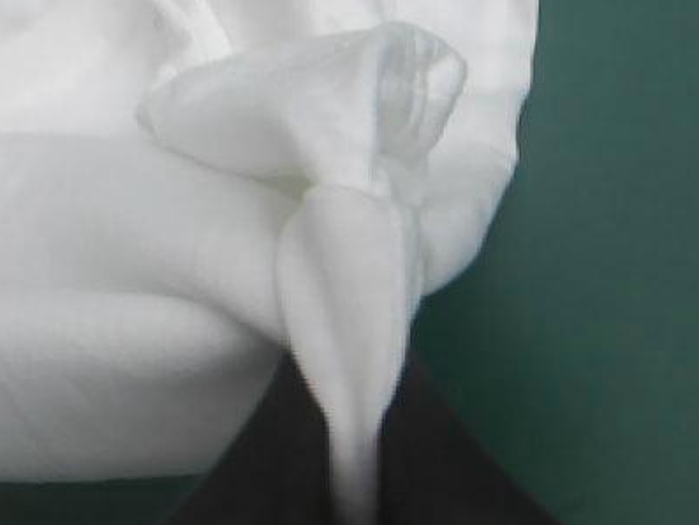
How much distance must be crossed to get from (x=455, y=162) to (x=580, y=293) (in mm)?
57

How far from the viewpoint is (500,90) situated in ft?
0.914

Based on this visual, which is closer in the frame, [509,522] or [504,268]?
[509,522]

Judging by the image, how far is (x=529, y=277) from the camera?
11.03 inches

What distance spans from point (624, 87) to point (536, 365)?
0.307 ft

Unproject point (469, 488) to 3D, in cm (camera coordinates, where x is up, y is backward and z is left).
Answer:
(-2.1, -8.3, -1.1)

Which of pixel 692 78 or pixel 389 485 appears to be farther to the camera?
pixel 692 78

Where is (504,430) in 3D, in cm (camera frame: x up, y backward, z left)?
(-5.1, -27.8, -4.8)

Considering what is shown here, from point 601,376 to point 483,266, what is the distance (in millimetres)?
48

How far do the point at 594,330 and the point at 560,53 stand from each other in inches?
3.53

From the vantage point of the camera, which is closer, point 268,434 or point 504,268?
point 268,434

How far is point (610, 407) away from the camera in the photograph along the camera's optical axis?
0.901 feet

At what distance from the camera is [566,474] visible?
275 mm

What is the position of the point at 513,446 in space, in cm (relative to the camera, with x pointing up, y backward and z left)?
(-5.6, -27.7, -5.0)

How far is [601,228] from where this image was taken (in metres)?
0.278

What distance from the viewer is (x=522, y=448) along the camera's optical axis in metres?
0.277

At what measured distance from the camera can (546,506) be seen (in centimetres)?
27.4

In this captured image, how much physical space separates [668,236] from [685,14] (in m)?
0.072

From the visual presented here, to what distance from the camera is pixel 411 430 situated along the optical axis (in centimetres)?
9.4

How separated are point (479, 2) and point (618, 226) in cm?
8.6

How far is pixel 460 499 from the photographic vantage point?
81 millimetres
